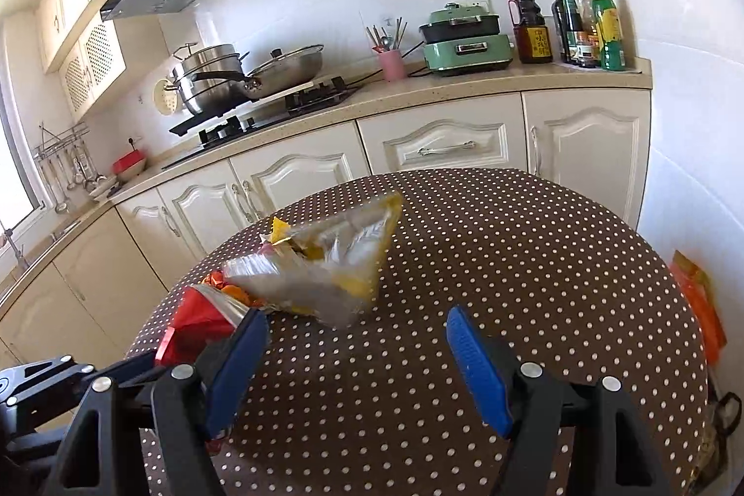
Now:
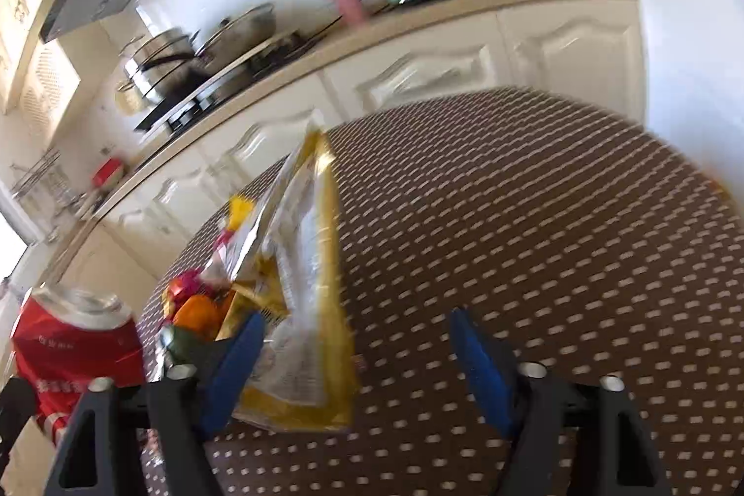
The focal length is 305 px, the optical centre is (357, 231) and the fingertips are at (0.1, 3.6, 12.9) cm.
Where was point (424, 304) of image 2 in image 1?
[422, 318]
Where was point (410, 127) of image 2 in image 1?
[431, 186]
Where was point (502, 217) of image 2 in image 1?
[493, 266]
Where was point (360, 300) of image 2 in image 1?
[372, 312]
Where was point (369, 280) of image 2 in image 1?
[381, 298]
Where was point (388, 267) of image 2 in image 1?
[396, 291]
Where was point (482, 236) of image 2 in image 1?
[474, 278]
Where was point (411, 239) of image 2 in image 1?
[417, 275]
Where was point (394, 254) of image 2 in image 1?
[402, 283]
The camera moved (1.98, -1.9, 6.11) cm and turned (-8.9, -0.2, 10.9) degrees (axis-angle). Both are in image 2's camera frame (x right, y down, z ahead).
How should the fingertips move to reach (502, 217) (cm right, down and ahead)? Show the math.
Same point in image 1: (493, 266)
Lens distortion: too large to triangulate
Depth: about 17.5 cm
Right of the camera: about 9.1 cm
Down from the camera: about -0.9 cm
Offset = (right, down, depth) - fingertips = (9.1, -0.9, 17.5) - (0.1, 3.6, 12.9) = (9.0, -4.5, 4.6) cm
Between the fingers? no
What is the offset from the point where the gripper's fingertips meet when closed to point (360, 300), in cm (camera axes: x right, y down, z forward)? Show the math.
Same point in image 1: (372, 312)
Lens distortion: small
Without the rotation = (372, 312) rotated by (8.9, 0.2, -10.9) degrees = (383, 259)
Shift in y = 259 - 300 = -41 px
Pixels from centre = 259 - 231 = 28 px
Depth = (focal length * move down - pixels from centre * move ahead) / shift = (305 * (-1.9) - 28 * 6.11) / (-41) = (-579.5 - 171.08) / (-41) = -750.58 / (-41) = 18.3 cm
Right of the camera = (x - centre x) * depth / focal length = (360 - 357) * 18.3 / 305 = 0.2 cm
Down from the camera = (y - centre y) * depth / focal length = (300 - 231) * 18.3 / 305 = 4.1 cm
Offset = (right, down, depth) - fingertips = (0.2, 4.1, 18.3) - (0.1, 3.6, 12.9) = (0.1, 0.5, 5.4) cm
Between the fingers? no
